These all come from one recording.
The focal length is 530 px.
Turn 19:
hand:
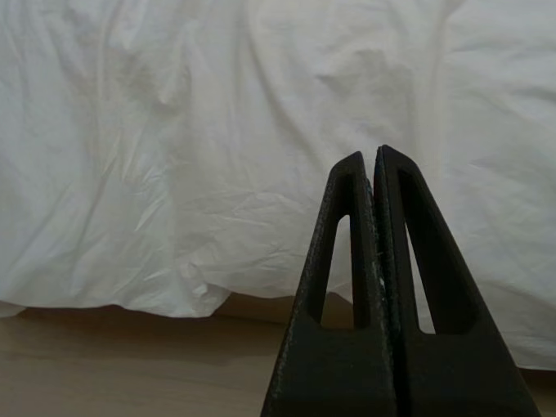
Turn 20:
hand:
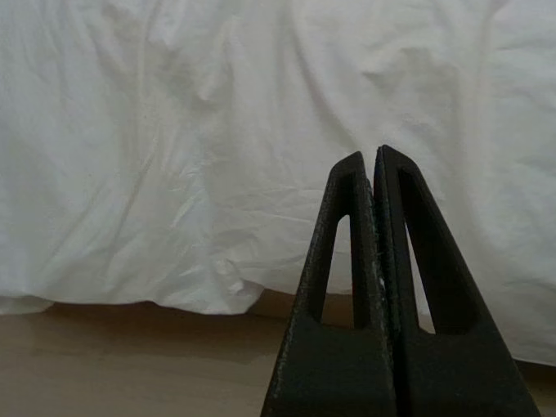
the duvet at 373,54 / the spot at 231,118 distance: 15.6 centimeters
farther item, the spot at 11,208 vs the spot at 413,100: The spot at 11,208
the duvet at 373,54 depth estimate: 48.8 centimeters
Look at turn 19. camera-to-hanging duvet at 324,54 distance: 49.3 centimeters
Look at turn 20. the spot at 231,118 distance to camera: 54.7 centimeters
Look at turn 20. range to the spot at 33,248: 65.1 centimeters
